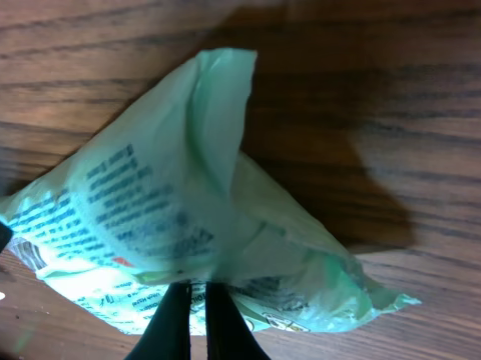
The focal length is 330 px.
Q: How far is the bag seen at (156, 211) from the end effector fingertips? [cm] Digits only.
A: 4.5
